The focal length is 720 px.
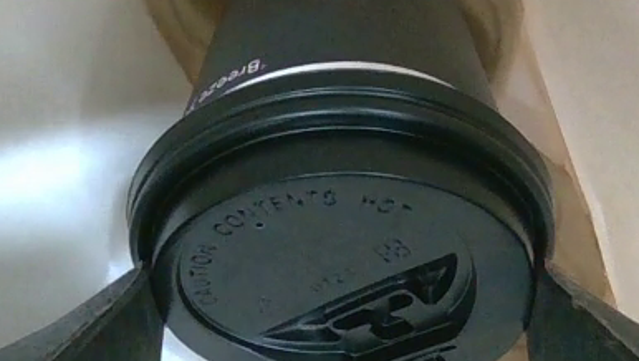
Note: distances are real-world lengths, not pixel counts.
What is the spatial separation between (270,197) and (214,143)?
0.015m

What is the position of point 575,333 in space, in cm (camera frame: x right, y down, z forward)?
(4.1, 2.5, 11.3)

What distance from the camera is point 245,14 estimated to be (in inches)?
6.87

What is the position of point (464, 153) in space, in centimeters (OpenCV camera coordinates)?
(2.7, -0.5, 13.0)

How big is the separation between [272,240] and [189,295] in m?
0.024

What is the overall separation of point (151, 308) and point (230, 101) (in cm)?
4.1

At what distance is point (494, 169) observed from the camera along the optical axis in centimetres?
13.1

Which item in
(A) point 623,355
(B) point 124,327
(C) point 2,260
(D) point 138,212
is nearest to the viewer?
(A) point 623,355

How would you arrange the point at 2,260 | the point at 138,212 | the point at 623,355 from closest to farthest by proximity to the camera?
the point at 623,355 → the point at 138,212 → the point at 2,260

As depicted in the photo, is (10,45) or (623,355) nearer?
(623,355)

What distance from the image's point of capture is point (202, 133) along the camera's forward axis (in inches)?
5.25

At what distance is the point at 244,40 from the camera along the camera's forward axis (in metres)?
0.161

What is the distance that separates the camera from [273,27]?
158 millimetres

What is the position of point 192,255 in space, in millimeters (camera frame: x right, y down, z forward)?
(-24, 14, 138)

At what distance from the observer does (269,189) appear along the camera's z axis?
126 mm

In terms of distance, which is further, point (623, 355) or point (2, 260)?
point (2, 260)

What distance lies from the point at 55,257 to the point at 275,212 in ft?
0.494

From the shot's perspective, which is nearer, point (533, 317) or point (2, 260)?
point (533, 317)

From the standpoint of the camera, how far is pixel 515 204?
0.133m

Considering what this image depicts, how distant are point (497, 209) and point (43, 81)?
18.2 cm

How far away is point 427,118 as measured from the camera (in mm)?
127

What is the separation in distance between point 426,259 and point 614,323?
39 millimetres

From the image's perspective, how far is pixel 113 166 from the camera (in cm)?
26.6
